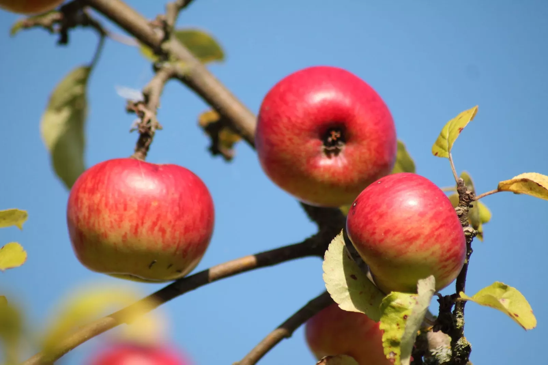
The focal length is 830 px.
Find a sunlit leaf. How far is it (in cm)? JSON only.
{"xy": [67, 125], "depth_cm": 44.6}
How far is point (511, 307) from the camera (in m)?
0.265
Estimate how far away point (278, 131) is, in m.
0.339
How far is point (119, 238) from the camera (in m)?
0.306
